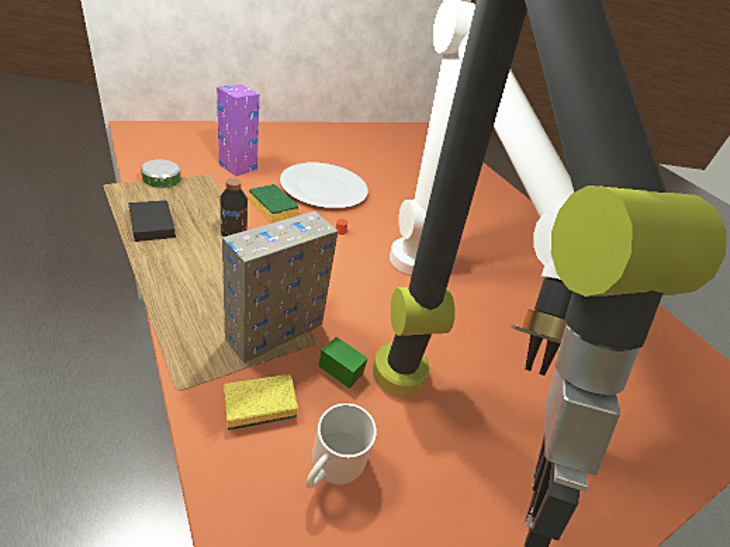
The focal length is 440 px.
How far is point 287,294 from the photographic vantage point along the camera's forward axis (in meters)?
0.720

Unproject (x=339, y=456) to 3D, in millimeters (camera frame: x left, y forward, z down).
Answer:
(32, 580, 238)

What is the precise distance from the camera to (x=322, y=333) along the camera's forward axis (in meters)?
0.835

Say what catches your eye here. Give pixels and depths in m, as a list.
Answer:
- box (151, 221): 0.957 m
- can (161, 173): 1.081 m
- sponge (259, 401): 0.679 m
- bottle (234, 208): 0.944 m

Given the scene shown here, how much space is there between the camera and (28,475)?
123.7 centimetres

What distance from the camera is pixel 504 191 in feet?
4.723

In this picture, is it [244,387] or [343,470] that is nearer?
[343,470]

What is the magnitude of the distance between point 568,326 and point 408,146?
1.343 m

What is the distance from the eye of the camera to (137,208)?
98.1 centimetres

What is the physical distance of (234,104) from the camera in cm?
108.1

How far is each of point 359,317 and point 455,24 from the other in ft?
1.825

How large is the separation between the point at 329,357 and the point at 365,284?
0.253 m

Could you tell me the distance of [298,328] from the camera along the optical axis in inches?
31.58

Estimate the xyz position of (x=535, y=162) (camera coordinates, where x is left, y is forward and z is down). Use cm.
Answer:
(-26.3, 65.8, -17.1)

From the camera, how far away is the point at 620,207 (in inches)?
10.17

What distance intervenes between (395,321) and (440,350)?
207 mm

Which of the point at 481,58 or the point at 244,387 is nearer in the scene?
the point at 481,58

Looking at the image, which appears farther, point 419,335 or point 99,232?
point 99,232
